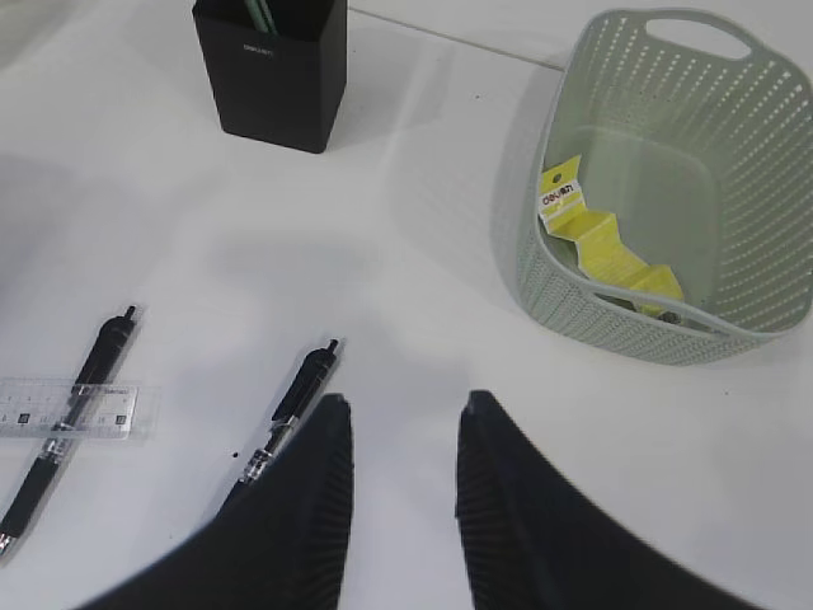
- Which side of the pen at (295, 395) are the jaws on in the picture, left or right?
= right
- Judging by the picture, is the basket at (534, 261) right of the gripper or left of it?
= right
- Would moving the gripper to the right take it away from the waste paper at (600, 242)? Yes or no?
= no
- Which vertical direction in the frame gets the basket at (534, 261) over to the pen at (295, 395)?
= down
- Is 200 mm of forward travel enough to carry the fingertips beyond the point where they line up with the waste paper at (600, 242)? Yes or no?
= no
